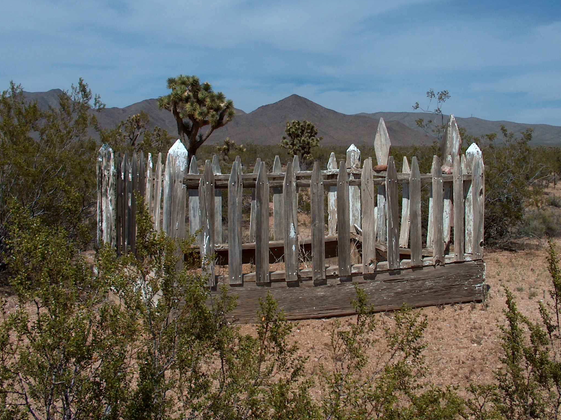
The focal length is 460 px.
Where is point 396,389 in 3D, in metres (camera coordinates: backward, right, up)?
(-3.21, 0.81, -1.25)

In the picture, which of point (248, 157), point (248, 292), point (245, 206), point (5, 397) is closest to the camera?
point (5, 397)

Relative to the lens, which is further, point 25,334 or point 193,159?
point 193,159

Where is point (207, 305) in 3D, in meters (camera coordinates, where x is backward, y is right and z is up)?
(-5.12, -0.80, -1.05)

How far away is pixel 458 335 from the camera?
533cm

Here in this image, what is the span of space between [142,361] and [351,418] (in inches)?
63.1

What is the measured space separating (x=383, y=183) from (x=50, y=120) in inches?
247

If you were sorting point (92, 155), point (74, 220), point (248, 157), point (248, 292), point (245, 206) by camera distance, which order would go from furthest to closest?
point (248, 157) → point (245, 206) → point (92, 155) → point (248, 292) → point (74, 220)

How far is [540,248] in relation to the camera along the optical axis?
385 inches

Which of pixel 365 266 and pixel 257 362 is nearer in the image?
pixel 257 362

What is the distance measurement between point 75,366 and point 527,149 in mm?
11657

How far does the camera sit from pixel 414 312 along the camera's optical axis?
5759 millimetres

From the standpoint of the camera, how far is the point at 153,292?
2.56 meters

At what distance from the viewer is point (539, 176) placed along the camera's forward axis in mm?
17400

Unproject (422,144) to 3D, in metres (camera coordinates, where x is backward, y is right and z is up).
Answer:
(-14.66, 4.63, 2.14)

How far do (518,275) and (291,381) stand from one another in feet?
20.9

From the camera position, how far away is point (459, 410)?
8.37ft

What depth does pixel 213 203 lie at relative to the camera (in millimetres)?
5322

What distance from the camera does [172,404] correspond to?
2740mm

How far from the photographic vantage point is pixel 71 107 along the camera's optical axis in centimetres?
977

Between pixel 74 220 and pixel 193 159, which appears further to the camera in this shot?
pixel 193 159

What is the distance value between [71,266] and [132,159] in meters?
4.32

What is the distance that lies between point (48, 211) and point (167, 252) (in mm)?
5803
